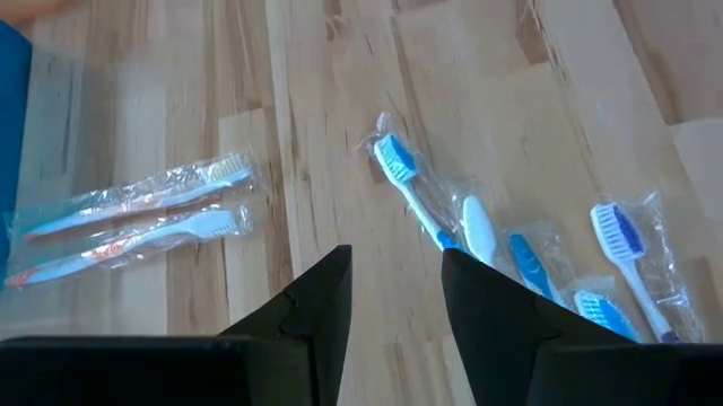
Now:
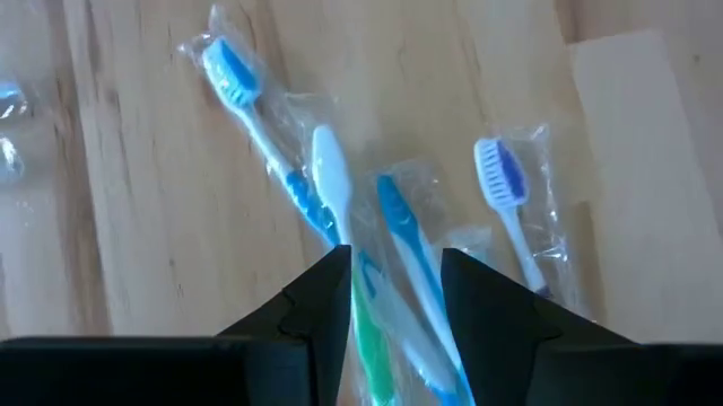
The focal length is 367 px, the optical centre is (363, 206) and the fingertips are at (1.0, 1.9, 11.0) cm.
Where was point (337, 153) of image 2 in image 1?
[481, 217]
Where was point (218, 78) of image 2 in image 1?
[387, 162]
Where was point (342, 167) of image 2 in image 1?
[485, 227]
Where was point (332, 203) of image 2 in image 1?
[478, 255]
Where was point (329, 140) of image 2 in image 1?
[474, 207]
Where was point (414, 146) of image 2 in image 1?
[539, 210]
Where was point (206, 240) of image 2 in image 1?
[373, 283]
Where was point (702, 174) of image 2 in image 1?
out of view
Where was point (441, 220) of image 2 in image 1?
[566, 270]
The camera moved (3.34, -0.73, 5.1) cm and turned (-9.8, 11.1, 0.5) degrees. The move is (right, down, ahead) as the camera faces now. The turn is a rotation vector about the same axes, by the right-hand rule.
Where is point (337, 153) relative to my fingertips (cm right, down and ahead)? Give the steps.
In image 1: (481, 217)
Lens distortion: small
Corrected for the turn = (481, 217) rotated by (9.8, -11.1, -0.5) degrees = (407, 154)
Disparity in x = 407 - 337 = 70 px
Pixels from centre = 407 - 363 = 44 px
Depth = (focal length * move right - pixels from centre * move ahead) / disparity = (367 * 3.34 - 44 * 5.1) / 70 = (1225.78 - 224.4) / 70 = 1001.38 / 70 = 14.3 cm
Right of the camera = (x - centre x) * depth / focal length = (337 - 363) * 14.3 / 367 = -1.0 cm
Down from the camera = (y - centre y) * depth / focal length = (153 - 206) * 14.3 / 367 = -2.1 cm
From the fingertips = (right, down, depth) - fingertips = (-1.0, -2.1, 14.3) - (1.0, 1.9, 11.0) = (-2.0, -4.0, 3.3) cm
Between the fingers? no
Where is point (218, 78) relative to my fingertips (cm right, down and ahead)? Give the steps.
In image 1: (387, 162)
Lens distortion: small
Corrected for the turn = (387, 162) rotated by (9.8, -11.1, -0.5) degrees = (314, 96)
Disparity in x = 314 - 218 = 96 px
Pixels from centre = 314 - 363 = -49 px
Depth = (focal length * move right - pixels from centre * move ahead) / disparity = (367 * 3.34 - (-49) * 5.1) / 96 = (1225.78 - (-249.9)) / 96 = 1475.68 / 96 = 15.4 cm
Right of the camera = (x - centre x) * depth / focal length = (218 - 363) * 15.4 / 367 = -6.1 cm
Down from the camera = (y - centre y) * depth / focal length = (78 - 206) * 15.4 / 367 = -5.4 cm
From the fingertips = (right, down, depth) - fingertips = (-6.1, -5.4, 15.4) - (1.0, 1.9, 11.0) = (-7.1, -7.3, 4.4) cm
Between the fingers? no
